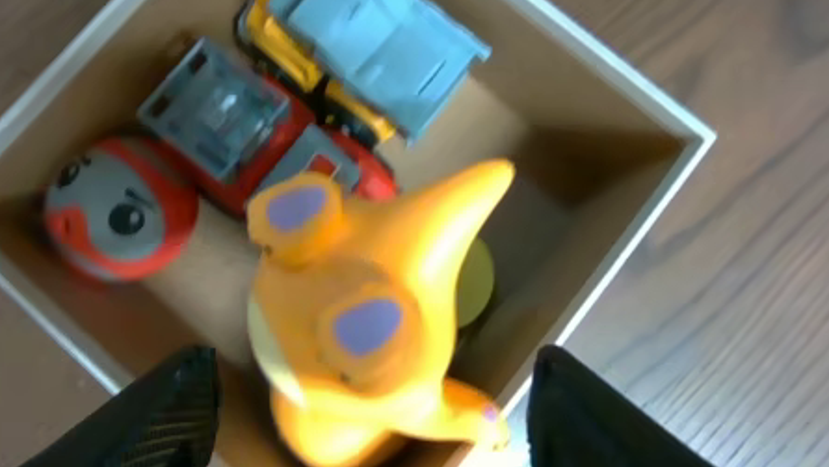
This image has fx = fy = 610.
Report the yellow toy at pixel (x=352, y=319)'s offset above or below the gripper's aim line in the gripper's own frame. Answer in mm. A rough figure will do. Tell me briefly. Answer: Move the gripper 30 millimetres down.
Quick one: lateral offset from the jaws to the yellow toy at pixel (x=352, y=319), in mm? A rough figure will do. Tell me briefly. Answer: 2 millimetres left.
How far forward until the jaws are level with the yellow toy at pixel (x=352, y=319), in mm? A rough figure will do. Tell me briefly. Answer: Looks like 48 millimetres.
